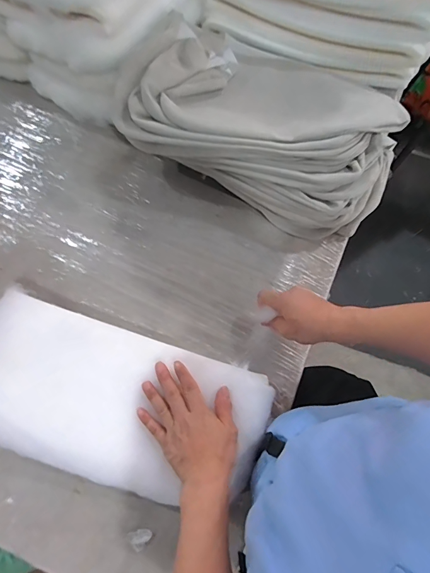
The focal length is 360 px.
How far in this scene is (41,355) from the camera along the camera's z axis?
0.538 meters

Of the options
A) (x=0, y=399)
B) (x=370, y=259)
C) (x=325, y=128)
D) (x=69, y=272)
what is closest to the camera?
(x=0, y=399)

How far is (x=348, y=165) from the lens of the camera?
2.067ft

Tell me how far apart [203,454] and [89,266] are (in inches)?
15.43

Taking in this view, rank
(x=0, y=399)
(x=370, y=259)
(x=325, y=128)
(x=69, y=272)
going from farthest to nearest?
1. (x=370, y=259)
2. (x=69, y=272)
3. (x=325, y=128)
4. (x=0, y=399)

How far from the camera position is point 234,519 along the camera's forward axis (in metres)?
0.530

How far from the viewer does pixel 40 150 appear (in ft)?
2.477

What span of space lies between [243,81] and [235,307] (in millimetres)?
448

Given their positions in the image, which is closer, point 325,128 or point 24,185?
point 325,128

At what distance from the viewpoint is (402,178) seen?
1.558 metres

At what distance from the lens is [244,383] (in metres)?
0.563

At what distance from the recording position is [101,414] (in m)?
0.537

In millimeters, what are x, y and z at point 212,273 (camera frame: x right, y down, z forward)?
(-4, -25, 674)

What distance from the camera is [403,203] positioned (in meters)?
1.547

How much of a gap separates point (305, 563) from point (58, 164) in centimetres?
76.9

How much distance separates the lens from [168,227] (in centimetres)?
69.8

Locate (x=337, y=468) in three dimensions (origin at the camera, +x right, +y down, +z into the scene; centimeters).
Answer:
(10.0, 15.0, 29.4)

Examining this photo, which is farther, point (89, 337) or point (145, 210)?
point (145, 210)

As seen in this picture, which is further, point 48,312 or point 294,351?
point 294,351

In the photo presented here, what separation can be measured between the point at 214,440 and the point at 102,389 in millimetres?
186

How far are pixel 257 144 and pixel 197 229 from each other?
0.187 m

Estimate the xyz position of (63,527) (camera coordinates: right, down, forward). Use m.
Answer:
(-0.230, 0.366, 0.546)

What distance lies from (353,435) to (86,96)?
73.5 cm
